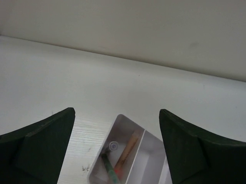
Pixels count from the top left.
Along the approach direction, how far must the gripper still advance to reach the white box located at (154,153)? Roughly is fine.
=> 15 mm
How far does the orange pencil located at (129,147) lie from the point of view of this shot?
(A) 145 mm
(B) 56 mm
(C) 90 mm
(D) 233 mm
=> D
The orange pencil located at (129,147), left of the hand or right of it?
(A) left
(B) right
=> B
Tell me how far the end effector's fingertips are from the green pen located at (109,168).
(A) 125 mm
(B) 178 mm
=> A
